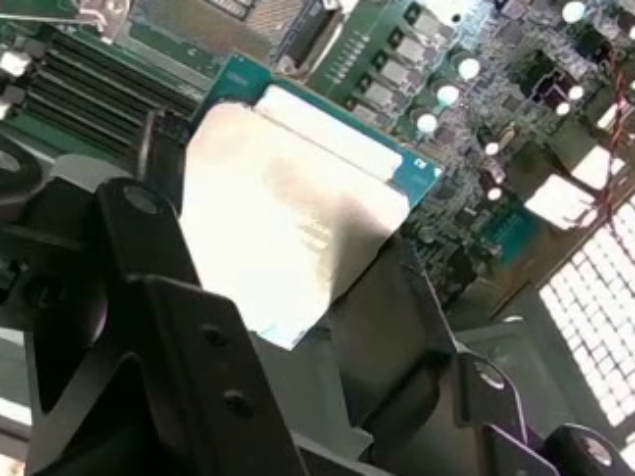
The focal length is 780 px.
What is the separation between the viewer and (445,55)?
1.017ft

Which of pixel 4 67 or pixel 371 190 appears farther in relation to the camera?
pixel 4 67

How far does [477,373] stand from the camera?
126 millimetres

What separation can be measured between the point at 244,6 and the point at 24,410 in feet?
0.557

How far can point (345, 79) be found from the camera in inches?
12.22

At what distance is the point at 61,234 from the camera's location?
0.105 meters

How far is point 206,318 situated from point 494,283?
0.273 metres

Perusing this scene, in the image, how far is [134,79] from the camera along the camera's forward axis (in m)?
0.297

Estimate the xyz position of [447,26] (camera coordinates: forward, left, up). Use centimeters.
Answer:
(30.2, -4.8, 7.9)

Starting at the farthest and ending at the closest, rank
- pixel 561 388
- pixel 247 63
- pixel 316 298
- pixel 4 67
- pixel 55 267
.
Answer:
1. pixel 561 388
2. pixel 4 67
3. pixel 316 298
4. pixel 247 63
5. pixel 55 267

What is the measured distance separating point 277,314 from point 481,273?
202 millimetres

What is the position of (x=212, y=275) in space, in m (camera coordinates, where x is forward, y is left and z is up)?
(0.155, 0.021, -0.007)

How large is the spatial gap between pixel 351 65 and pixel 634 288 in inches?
5.14

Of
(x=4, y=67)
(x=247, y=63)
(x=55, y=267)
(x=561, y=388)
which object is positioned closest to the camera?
(x=55, y=267)

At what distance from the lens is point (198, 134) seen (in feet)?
0.452

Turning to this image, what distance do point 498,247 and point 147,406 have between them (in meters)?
0.292

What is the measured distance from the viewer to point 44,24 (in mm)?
284

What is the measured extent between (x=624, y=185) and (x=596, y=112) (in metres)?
0.030

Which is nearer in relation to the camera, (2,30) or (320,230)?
(320,230)

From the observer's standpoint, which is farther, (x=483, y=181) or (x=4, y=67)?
(x=483, y=181)

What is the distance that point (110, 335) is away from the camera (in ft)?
0.300

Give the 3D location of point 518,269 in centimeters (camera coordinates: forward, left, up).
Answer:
(34.5, -8.4, -1.4)

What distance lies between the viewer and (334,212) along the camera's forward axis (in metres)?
0.150
